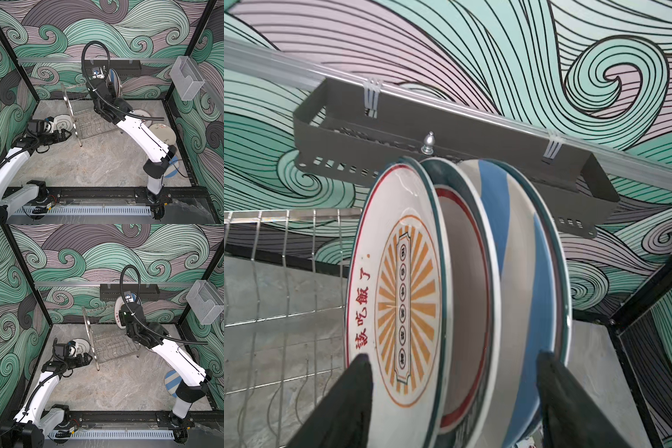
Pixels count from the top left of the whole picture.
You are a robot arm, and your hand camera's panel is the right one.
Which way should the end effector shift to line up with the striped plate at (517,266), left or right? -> Right
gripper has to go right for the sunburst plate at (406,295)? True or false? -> False
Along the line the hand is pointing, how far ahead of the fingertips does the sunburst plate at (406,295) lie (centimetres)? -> 10.2 cm
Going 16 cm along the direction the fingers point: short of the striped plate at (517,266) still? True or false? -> False
